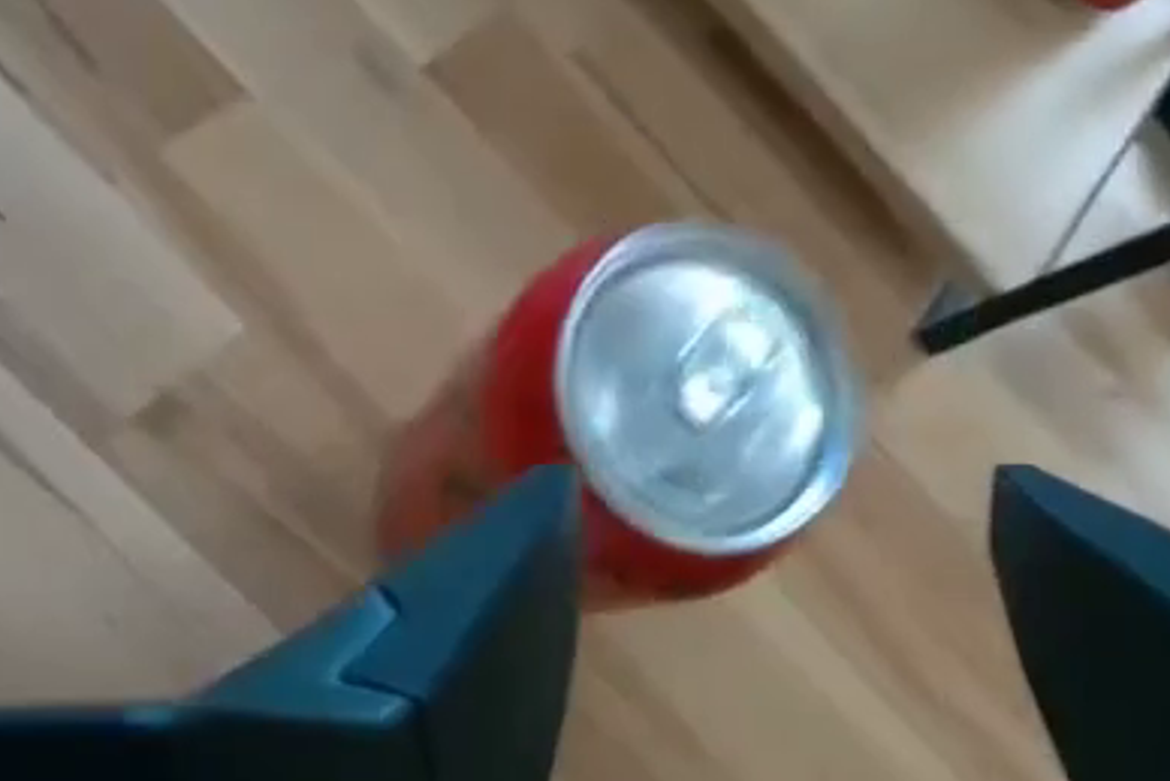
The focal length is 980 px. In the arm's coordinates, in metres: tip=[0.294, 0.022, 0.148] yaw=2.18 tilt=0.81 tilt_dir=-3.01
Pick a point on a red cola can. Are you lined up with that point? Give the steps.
Red cola can: at (658, 375)
Going straight down, the gripper lands at: (663, 546)
Offset right in the picture ~ -0.001 m
Offset up in the picture ~ 0.028 m
Picture right, in the arm's axes = (cos(yaw), sin(yaw)) = (cos(2.18), sin(2.18)) = (-0.572, 0.820)
Picture up, in the arm's axes = (-sin(yaw), cos(yaw)) = (-0.820, -0.572)
Move = offset right * picture right + offset up * picture up = -0.001 * (-0.572, 0.820) + 0.028 * (-0.820, -0.572) = (-0.022, -0.017) m
Target = tip + move = (0.294, 0.022) + (-0.022, -0.017) = (0.272, 0.005) m
Distance to move = sqrt((-0.022)**2 + (-0.017)**2) = 0.028 m
Lined up (within 0.02 m)? 0.028 >= 0.02, so no
